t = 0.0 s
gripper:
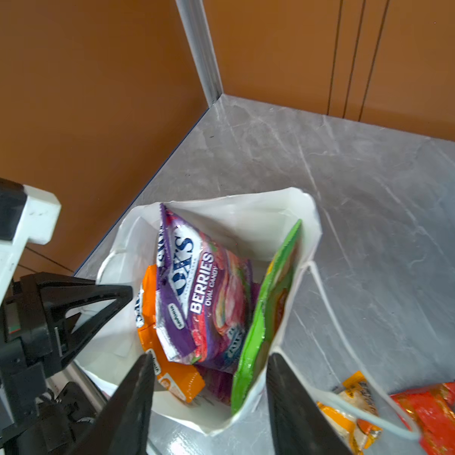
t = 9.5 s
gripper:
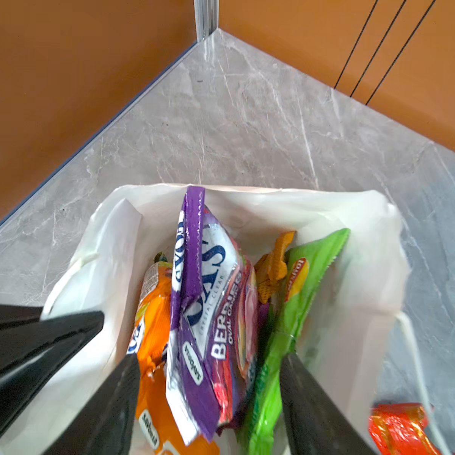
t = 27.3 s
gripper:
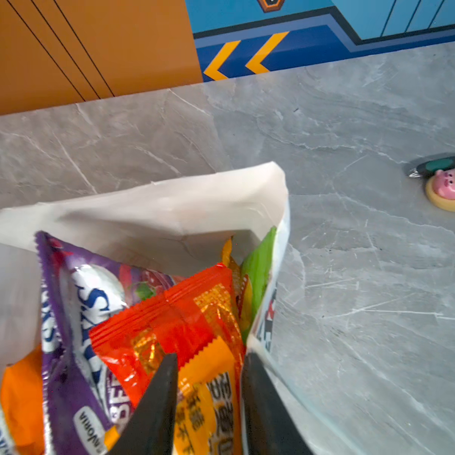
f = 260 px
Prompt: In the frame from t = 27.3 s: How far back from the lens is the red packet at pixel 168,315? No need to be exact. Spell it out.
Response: Fourteen centimetres.

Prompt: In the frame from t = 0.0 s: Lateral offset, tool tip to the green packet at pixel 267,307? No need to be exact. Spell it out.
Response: Six centimetres to the right.

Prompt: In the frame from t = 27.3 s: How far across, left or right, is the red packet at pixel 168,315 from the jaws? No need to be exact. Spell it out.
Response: Two centimetres to the left.

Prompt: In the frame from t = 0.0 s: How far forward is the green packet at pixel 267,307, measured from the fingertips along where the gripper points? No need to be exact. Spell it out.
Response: Eleven centimetres.

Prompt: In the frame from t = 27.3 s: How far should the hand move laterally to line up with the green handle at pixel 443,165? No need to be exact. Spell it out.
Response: Thirty-two centimetres to the right.

